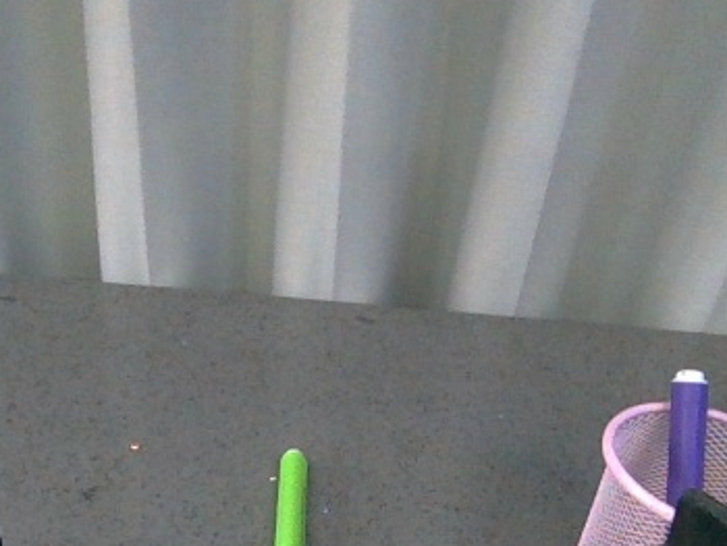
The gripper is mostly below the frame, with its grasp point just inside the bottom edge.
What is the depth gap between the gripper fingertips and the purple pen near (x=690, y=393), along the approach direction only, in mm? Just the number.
240
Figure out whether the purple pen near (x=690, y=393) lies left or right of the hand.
right
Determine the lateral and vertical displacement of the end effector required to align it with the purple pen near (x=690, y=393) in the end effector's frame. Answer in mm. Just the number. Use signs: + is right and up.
194, -138
